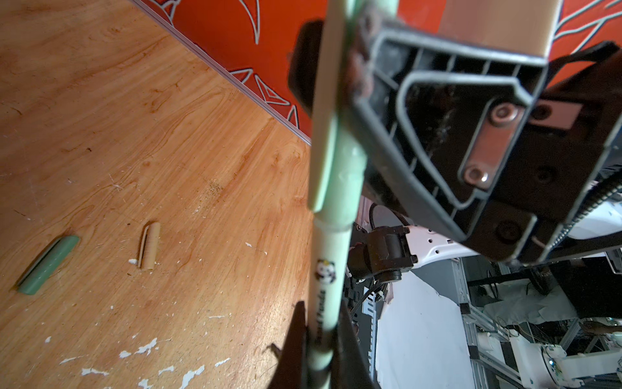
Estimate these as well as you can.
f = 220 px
Is pixel x=572, y=218 further away from the camera than the tan cap @ x=150, y=245? Answer: Nope.
Tell me the distance between the camera and pixel x=497, y=172. (Unit: inches) Answer: 3.1 inches.
How much distance separates the camera from the pale green pen @ x=328, y=276 (inches)? Answer: 2.4 inches.
Where along the depth axis is pixel x=100, y=218, counting from the camera (inches)? Answer: 10.7 inches.
distance from camera to pixel x=270, y=128 (inches)? Answer: 20.2 inches.
